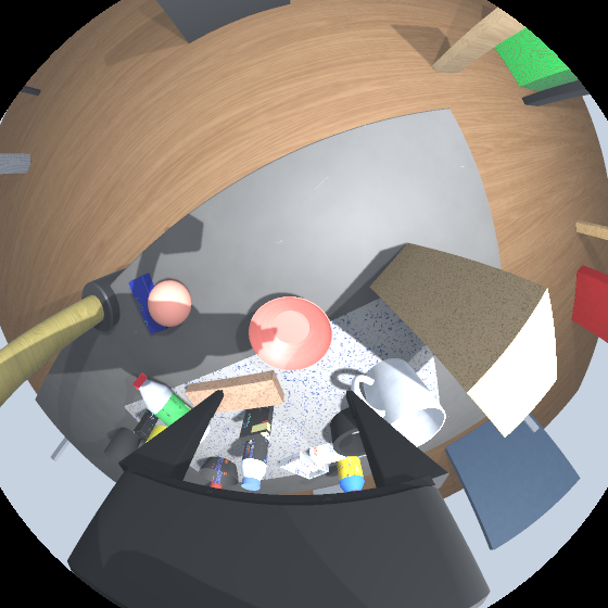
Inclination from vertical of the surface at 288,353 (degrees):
51
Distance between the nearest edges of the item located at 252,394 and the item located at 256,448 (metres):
0.077
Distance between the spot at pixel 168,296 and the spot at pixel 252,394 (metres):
0.178
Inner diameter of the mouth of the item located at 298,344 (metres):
0.097
